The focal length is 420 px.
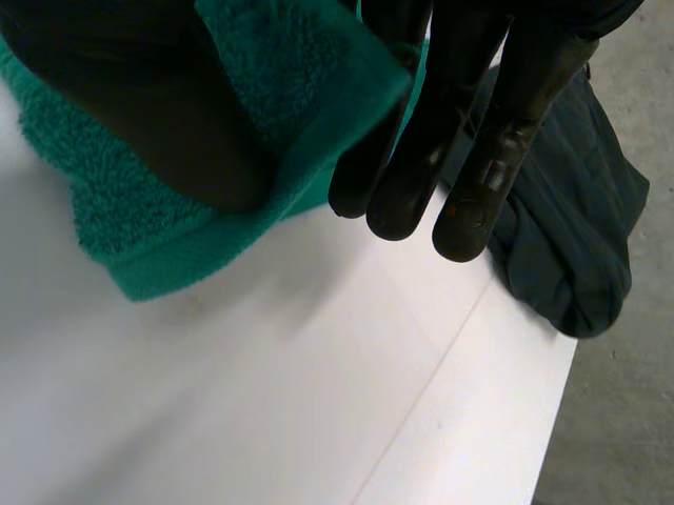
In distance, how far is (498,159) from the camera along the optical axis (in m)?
0.11

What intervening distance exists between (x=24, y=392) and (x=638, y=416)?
1.02 meters

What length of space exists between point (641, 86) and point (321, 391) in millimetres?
634

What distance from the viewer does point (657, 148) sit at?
587 millimetres

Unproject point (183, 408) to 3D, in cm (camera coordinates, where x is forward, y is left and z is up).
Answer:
(15.6, 5.6, -6.0)

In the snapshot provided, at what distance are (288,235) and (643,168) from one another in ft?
2.09

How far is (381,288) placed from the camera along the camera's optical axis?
0.24 meters

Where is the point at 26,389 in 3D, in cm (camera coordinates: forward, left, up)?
(12.7, 9.5, -4.4)

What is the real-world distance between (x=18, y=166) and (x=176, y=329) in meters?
0.08

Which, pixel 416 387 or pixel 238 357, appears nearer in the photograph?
pixel 238 357

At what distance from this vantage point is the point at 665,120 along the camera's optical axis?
1.857 feet

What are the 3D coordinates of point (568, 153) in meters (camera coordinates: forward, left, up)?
(0.305, -0.174, 0.071)

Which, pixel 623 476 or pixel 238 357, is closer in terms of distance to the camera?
pixel 238 357

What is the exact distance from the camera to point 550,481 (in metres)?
1.06

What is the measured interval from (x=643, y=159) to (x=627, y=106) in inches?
3.25

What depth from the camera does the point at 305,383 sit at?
19.3 centimetres

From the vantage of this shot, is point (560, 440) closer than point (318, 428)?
No

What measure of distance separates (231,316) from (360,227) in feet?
0.32

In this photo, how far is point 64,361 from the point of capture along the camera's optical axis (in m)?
0.14

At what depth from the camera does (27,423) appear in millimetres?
125

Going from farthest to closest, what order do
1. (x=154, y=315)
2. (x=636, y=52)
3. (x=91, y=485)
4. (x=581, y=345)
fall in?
(x=581, y=345) > (x=636, y=52) > (x=154, y=315) > (x=91, y=485)

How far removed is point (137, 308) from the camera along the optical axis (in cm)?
15.4

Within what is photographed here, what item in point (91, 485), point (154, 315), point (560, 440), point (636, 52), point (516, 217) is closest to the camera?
point (91, 485)
